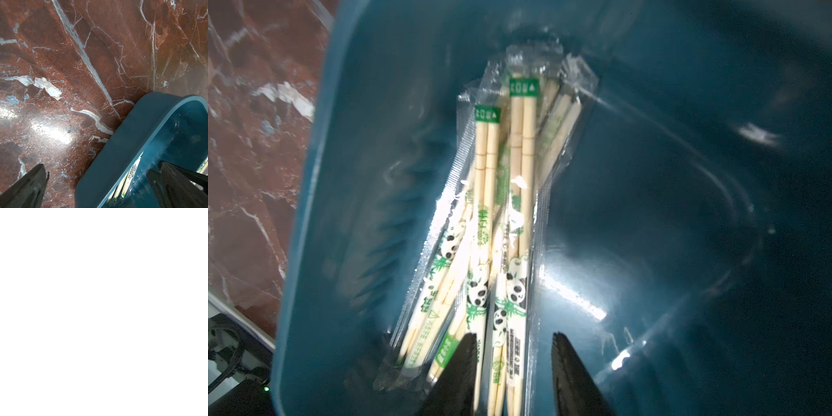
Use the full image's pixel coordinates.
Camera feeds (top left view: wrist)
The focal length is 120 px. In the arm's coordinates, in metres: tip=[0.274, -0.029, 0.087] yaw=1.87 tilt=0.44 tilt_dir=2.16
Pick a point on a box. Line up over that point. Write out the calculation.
Box: pixel (117, 162)
Spot straight below the gripper: (80, 124)
Gap right in the picture ≈ 0.030 m
Gap up in the picture ≈ -0.029 m
Picture right, in the arm's axes = (cos(yaw), sin(yaw)) = (cos(1.87), sin(1.87)) = (-0.295, 0.956)
Picture up, in the arm's axes = (-sin(yaw), cos(yaw)) = (-0.956, -0.295)
Move = gap right × picture right + gap up × picture up = 0.030 × (-0.295, 0.956) + (-0.029) × (-0.956, -0.295) = (0.019, 0.037) m
New position = tip + move = (0.274, -0.029) + (0.019, 0.037) = (0.293, 0.008) m
Length of the move = √(0.019² + 0.037²) = 0.042 m
Lined up before moving (within 0.02 m)? 0.042 ≥ 0.02, so no
